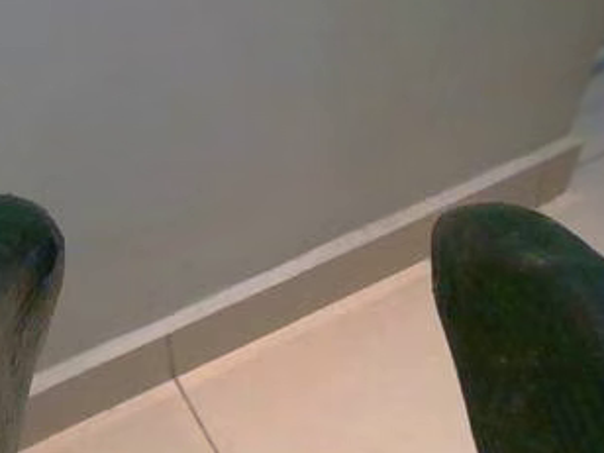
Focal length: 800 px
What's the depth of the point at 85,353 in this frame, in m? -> 0.872 metres.
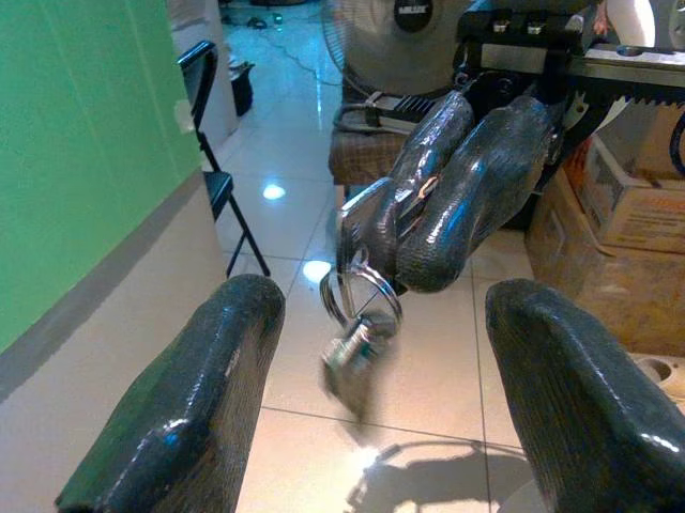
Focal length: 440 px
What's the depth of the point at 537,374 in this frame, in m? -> 0.077 metres.
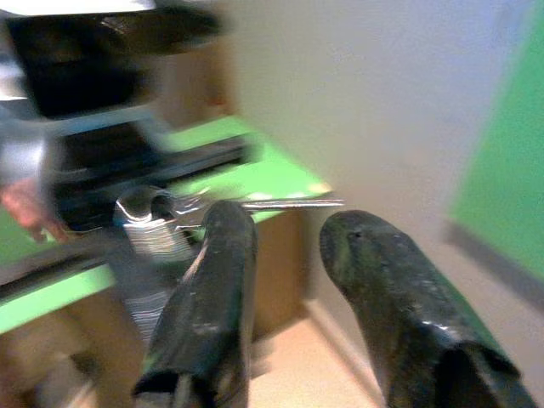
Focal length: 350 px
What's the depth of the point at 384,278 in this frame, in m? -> 0.068 metres.
